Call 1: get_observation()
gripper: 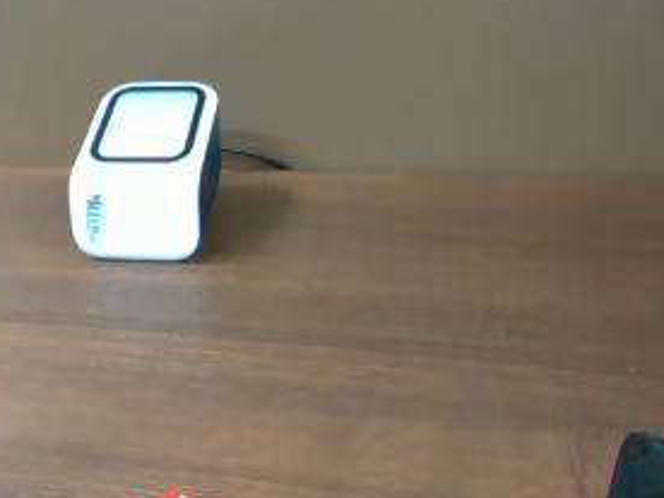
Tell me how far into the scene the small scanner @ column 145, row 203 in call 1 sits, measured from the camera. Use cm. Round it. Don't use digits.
fifty centimetres
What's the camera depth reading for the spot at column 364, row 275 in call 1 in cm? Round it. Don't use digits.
fifty centimetres
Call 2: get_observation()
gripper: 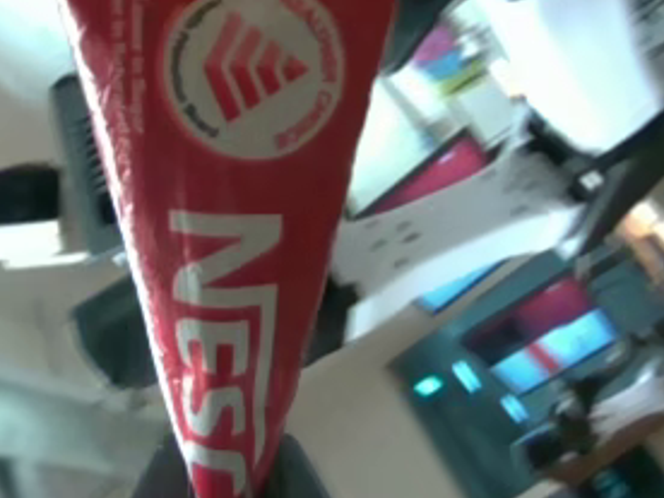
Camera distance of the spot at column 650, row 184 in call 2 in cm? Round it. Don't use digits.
fifty-one centimetres
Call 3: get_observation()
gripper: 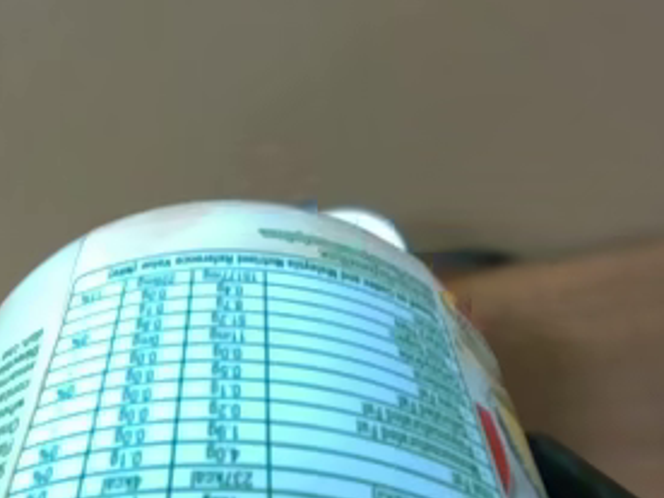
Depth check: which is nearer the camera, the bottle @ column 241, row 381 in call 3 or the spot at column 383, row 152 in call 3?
the bottle @ column 241, row 381 in call 3
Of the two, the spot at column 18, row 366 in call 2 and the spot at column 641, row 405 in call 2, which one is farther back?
the spot at column 18, row 366 in call 2
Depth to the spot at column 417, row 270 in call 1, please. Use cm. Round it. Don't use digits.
fifty-one centimetres
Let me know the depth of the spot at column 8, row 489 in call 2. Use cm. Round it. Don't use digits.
two hundred thirty-two centimetres
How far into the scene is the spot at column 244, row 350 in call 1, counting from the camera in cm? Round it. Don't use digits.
forty-three centimetres
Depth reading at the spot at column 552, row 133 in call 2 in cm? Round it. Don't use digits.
fifty-four centimetres
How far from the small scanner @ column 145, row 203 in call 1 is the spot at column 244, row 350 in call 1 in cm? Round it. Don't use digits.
thirteen centimetres
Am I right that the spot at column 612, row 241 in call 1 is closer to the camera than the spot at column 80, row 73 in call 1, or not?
yes
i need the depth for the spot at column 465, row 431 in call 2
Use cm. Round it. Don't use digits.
three hundred three centimetres
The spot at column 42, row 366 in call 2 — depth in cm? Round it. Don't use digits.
two hundred eighty-one centimetres
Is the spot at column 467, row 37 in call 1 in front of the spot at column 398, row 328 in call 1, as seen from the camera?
no
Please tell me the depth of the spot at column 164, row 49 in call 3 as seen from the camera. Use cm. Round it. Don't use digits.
twenty-nine centimetres
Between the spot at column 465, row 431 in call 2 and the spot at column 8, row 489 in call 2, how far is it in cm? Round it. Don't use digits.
one hundred sixty-two centimetres
